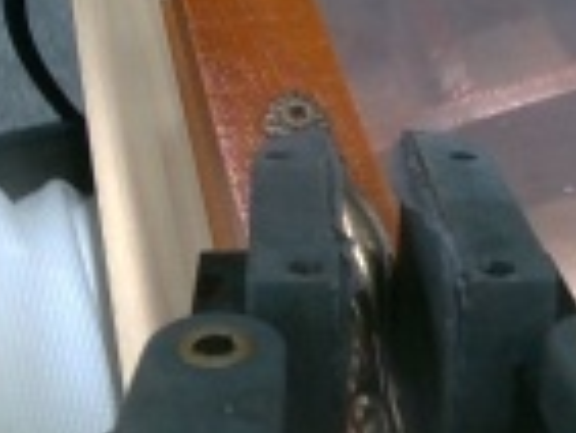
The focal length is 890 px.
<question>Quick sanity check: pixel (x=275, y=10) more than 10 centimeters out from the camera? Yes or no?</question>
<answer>yes</answer>
